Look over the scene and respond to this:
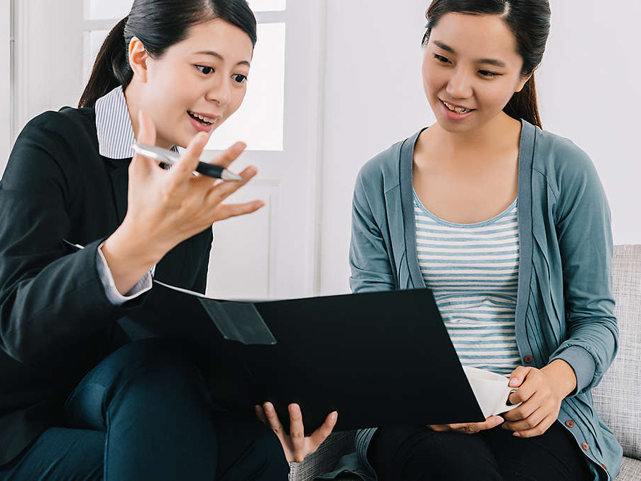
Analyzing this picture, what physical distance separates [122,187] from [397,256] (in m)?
0.54

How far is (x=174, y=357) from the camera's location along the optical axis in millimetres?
881

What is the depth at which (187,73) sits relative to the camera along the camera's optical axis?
1062 millimetres

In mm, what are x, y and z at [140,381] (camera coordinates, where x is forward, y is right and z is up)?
(832, -205, -160)

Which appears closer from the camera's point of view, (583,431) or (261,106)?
(583,431)

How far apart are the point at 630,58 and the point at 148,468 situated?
1.81 m

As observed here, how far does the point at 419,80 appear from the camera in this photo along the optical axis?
2.34 m

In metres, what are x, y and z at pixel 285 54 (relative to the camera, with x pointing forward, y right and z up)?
(2.50, -0.12, 0.63)

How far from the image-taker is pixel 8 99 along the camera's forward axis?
254 cm

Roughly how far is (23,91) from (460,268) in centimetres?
194

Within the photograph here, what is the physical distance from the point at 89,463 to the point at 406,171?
80 centimetres

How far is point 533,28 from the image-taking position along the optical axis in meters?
1.25

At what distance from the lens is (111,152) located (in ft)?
3.48

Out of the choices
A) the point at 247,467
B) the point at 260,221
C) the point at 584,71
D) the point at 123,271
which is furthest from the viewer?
the point at 260,221

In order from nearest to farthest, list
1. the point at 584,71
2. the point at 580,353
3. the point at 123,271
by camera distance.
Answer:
the point at 123,271 → the point at 580,353 → the point at 584,71

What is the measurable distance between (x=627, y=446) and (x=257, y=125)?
5.34ft

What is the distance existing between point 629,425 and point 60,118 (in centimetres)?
118

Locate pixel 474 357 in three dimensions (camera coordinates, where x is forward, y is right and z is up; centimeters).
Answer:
(128, 27, -20)

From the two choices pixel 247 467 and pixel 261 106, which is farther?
pixel 261 106

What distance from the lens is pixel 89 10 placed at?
2784 mm

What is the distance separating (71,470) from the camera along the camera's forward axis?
33.5 inches

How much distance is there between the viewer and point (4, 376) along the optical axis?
929 millimetres

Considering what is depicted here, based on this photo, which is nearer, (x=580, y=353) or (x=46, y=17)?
(x=580, y=353)
